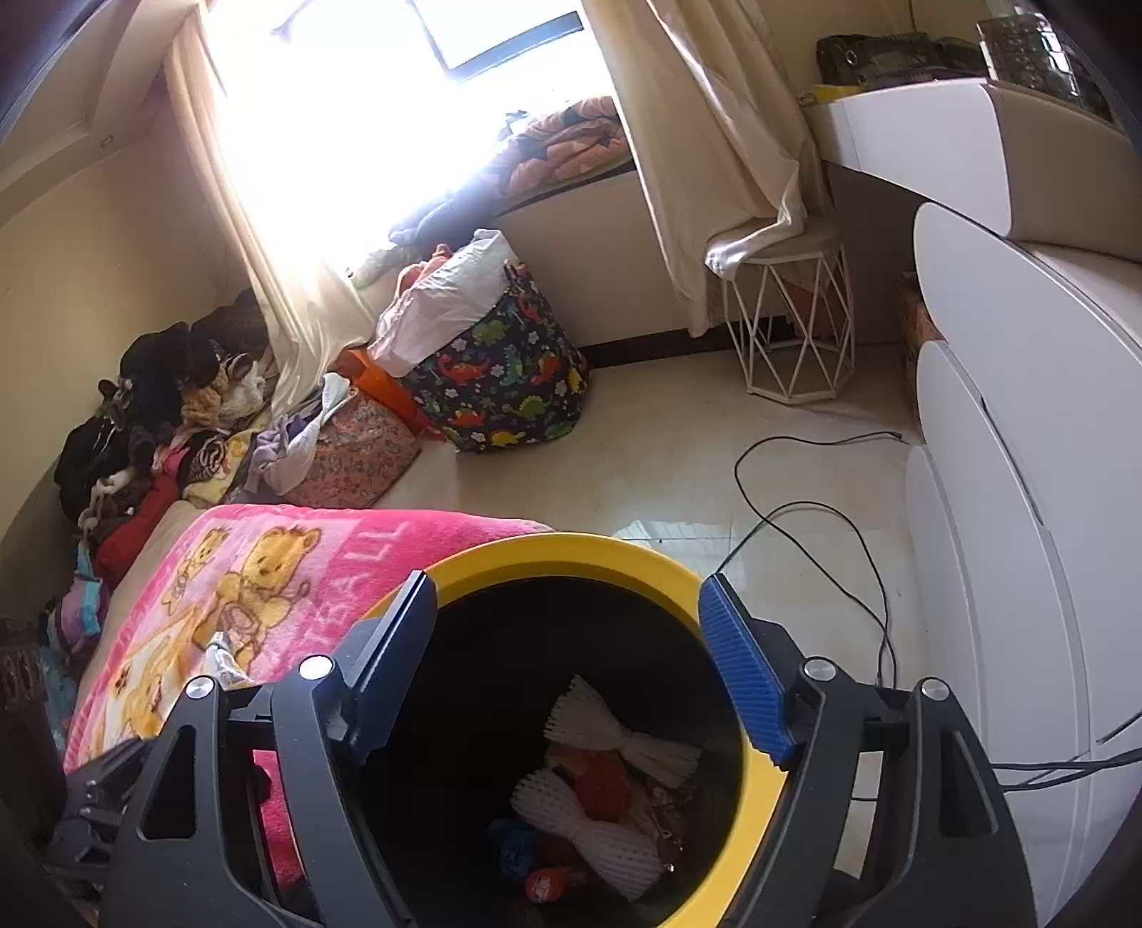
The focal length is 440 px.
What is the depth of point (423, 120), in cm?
131.0
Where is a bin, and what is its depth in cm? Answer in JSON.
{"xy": [537, 610], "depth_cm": 27.6}
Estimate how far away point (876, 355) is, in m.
1.011
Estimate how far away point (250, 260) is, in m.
1.288
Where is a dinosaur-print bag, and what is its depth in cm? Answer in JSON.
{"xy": [509, 381], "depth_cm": 117.6}
